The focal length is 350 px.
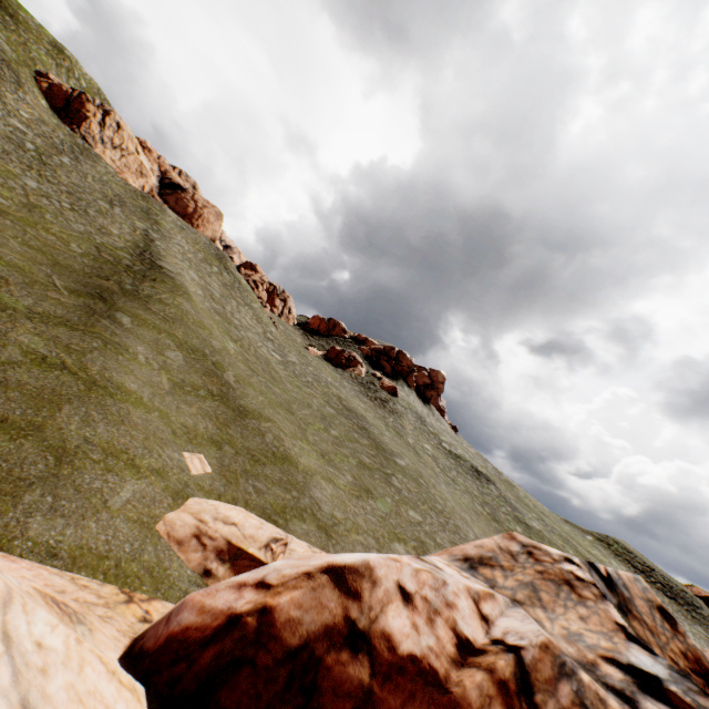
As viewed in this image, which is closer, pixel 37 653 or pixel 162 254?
pixel 37 653

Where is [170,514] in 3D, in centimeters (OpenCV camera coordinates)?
(-496, 431, 954)

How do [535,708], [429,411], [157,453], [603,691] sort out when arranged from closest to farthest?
[535,708]
[603,691]
[157,453]
[429,411]

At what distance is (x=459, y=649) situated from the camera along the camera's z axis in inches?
226

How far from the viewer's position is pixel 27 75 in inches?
1534

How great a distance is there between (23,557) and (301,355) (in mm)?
37439

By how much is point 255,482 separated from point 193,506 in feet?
11.4

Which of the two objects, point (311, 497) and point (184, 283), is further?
point (184, 283)

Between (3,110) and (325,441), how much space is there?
37.7m

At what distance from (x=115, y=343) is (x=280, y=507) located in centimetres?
929

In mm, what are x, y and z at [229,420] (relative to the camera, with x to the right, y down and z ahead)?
(-5685, 3007, 16172)

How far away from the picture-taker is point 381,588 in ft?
17.8

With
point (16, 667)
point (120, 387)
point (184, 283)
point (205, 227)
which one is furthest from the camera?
point (205, 227)

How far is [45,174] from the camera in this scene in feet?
85.6

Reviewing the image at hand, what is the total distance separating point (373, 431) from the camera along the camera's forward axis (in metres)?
31.8

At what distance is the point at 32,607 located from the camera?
9.77 feet

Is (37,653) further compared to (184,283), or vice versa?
(184,283)

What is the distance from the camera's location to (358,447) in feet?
84.6

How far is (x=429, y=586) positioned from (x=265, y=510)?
7.97 metres

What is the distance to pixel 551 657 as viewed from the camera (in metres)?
5.86

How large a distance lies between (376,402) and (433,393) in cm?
2526

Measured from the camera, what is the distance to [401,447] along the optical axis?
33938 millimetres

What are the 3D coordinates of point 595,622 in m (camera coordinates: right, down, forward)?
(5.07, 5.63, 7.46)
